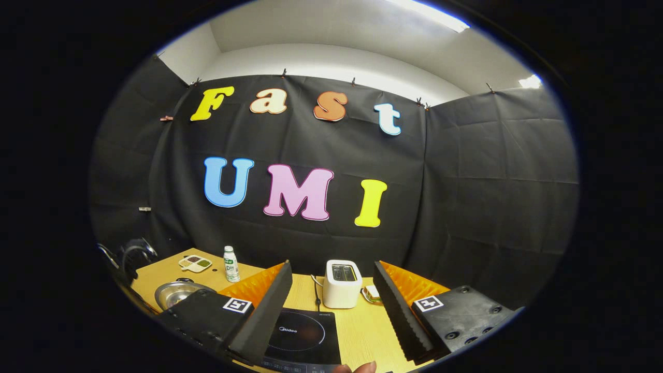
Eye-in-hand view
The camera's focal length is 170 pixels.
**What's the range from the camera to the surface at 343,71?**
Somewhere near 113.6 centimetres.

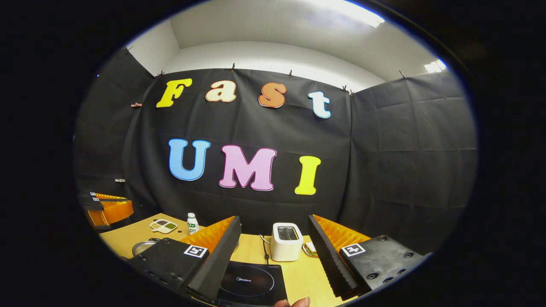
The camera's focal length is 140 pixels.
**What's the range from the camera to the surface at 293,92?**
Somewhere near 104.8 centimetres.

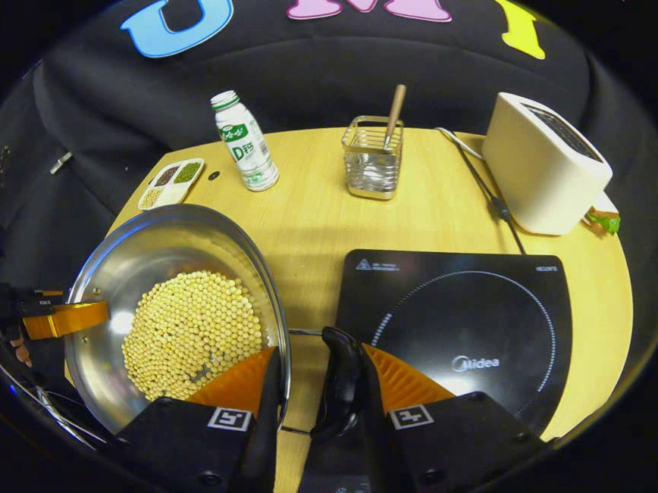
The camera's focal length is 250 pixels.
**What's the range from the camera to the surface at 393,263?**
Somewhere near 24.8 centimetres.

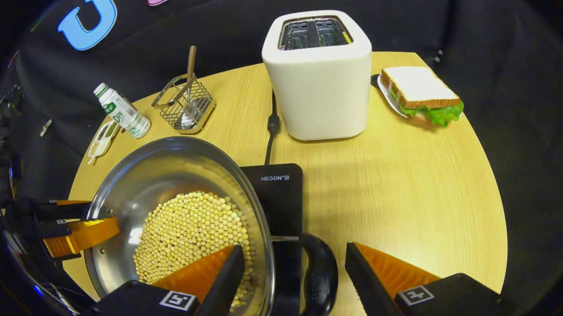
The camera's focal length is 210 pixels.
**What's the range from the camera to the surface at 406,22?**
Somewhere near 43.7 centimetres.

